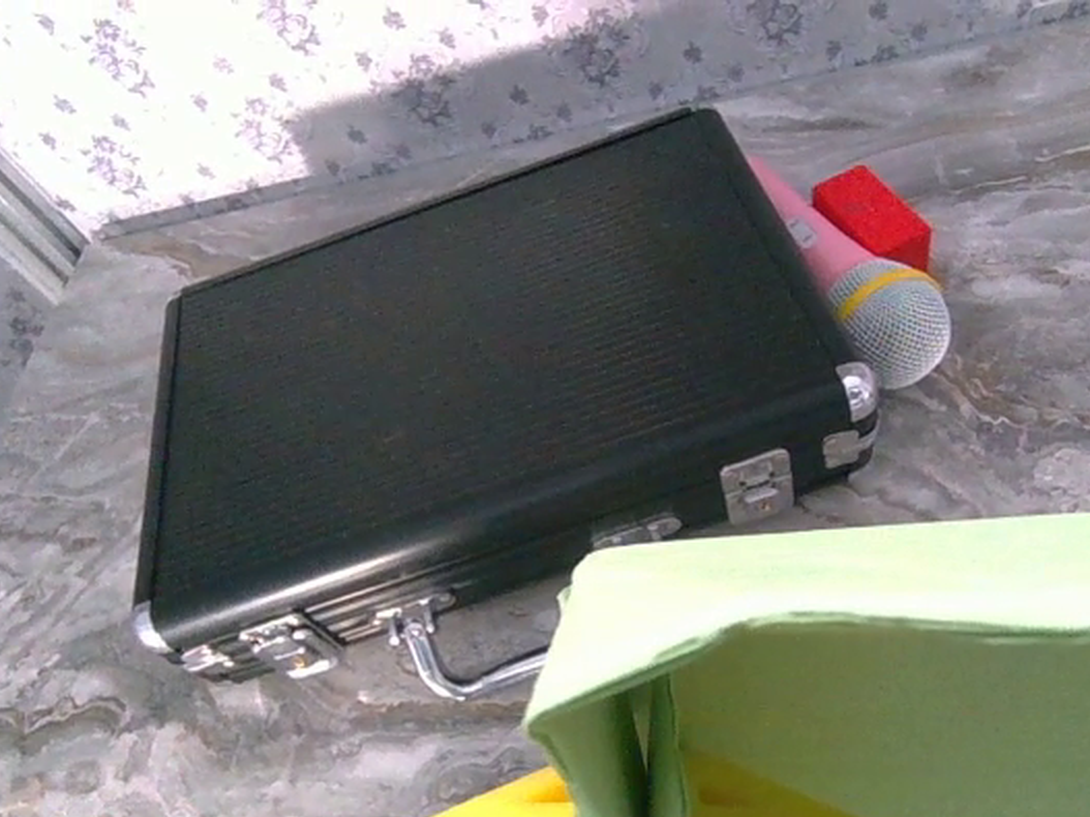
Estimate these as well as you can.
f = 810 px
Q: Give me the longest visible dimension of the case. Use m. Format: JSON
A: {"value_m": 0.290}
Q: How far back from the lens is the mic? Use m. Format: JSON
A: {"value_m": 0.327}
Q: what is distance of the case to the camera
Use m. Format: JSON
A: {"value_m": 0.327}
